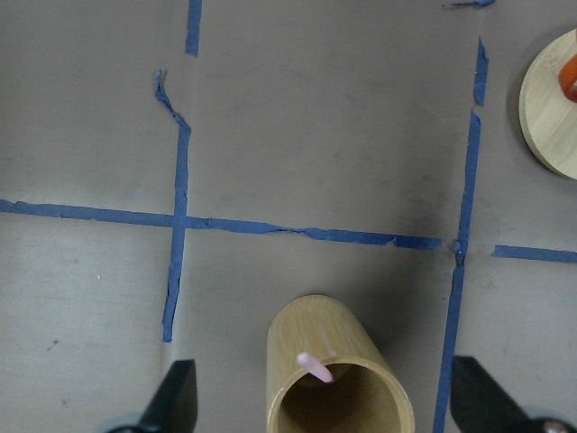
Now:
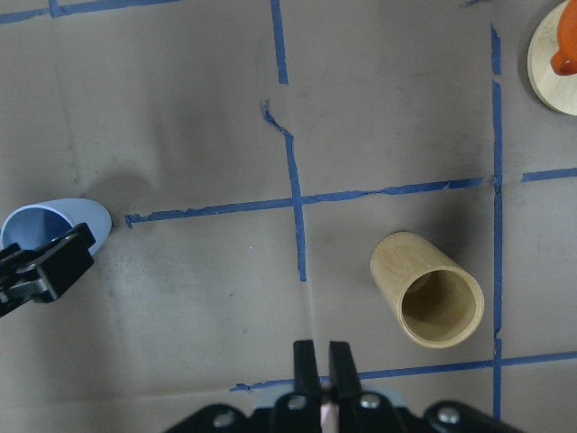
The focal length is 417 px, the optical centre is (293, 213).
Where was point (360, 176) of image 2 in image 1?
[274, 204]
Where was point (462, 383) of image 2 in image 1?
out of view
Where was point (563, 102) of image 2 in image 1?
[559, 158]
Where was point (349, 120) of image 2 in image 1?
[272, 123]
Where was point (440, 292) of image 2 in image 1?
[356, 396]
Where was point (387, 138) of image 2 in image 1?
[320, 159]
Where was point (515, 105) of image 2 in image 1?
[496, 151]
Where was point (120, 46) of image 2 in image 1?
out of view
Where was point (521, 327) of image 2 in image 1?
out of view
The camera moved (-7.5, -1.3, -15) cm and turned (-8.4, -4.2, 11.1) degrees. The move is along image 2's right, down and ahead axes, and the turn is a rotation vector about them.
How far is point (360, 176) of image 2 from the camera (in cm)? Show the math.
In image 1: (274, 204)
Lens distortion: small
Corrected for the turn = (274, 204) rotated by (8.4, 4.2, -11.1) degrees = (297, 144)
Parallax in x = 297 − 360 = -63 px
Pixels from centre = 297 − 293 = 4 px
Depth = (focal length × move right − pixels from centre × move ahead) / parallax = (417 × (-7.5) − 4 × (-15)) / (-63) = (-3127.5 − (-60)) / (-63) = -3067.5 / (-63) = 48.7 cm
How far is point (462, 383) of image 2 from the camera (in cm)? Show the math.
In image 1: out of view, so can't triangulate
Depth by eye ≈ 54.8 cm
